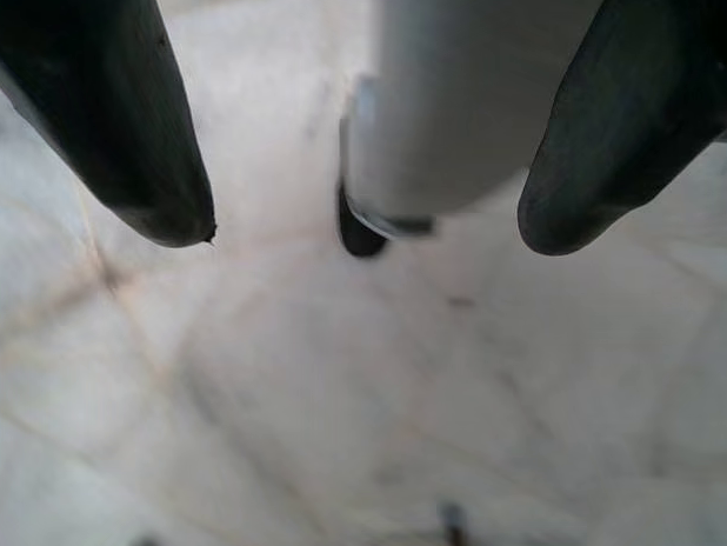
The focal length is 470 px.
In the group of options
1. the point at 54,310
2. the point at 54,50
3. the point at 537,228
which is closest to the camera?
the point at 54,50

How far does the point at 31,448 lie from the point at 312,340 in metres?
0.37

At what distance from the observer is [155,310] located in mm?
584

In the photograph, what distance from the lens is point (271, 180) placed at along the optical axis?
593mm

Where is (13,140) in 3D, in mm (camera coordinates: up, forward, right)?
(162, 565, -427)

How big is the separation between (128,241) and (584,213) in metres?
0.59

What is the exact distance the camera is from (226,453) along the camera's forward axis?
1.948ft

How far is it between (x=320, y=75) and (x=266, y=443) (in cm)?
47.3

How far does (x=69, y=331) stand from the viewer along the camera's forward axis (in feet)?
1.88

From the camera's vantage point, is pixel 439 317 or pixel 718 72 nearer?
pixel 718 72

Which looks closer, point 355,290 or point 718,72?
point 718,72

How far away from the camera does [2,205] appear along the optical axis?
1.851 feet

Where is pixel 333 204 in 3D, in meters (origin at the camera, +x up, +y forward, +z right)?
(0.089, 0.602, -0.038)

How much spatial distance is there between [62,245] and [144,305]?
12.2 centimetres

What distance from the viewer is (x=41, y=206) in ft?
1.86

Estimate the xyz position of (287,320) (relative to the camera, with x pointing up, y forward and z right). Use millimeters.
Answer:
(-60, 600, -97)

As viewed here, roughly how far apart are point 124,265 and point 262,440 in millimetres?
282

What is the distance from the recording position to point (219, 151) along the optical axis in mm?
585

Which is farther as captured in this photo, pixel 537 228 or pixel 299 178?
pixel 299 178

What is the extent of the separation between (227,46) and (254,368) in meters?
0.41

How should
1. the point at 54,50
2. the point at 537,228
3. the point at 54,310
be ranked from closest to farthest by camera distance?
the point at 54,50 < the point at 537,228 < the point at 54,310

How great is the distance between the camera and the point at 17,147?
0.56 m

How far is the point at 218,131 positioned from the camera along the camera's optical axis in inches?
22.98
